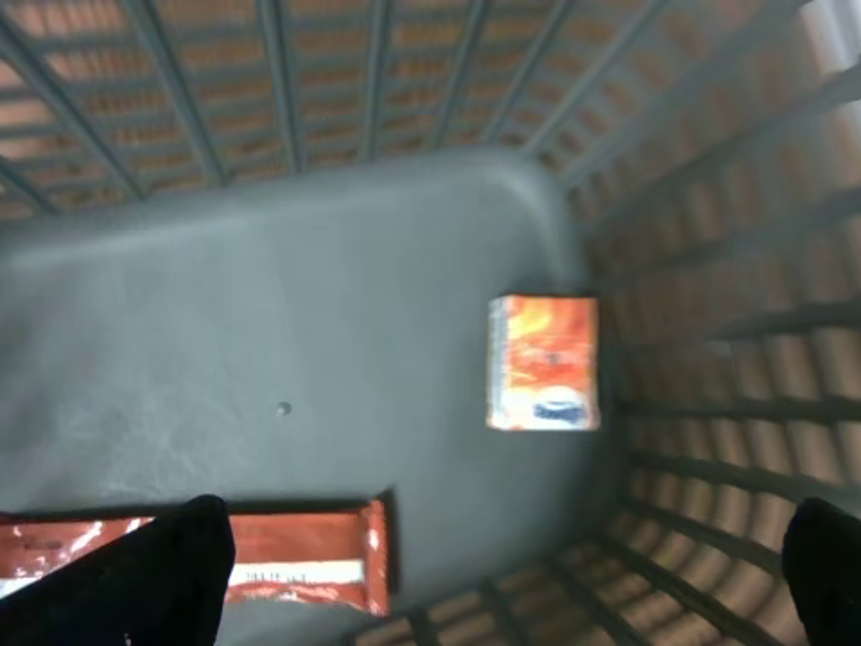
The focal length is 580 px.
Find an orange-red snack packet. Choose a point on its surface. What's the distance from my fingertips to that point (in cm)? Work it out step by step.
Where the fingertips would meet: at (498, 530), depth ~ 9.5 cm
Orange-red snack packet: at (542, 325), depth ~ 31.0 cm
Forward = object depth - fingertip depth = 31.0 - 9.5 = 21.5 cm
Right of the fingertips ~ 2.1 cm
Down from the fingertips ~ -3.3 cm
Distance = sqrt(forward**2 + right**2 + down**2) = sqrt(21.5**2 + 2.1**2 + (-3.3)**2) = 21.9 cm
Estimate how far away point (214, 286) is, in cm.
29.0
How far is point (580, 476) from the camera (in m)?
0.33
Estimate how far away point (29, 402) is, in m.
0.26
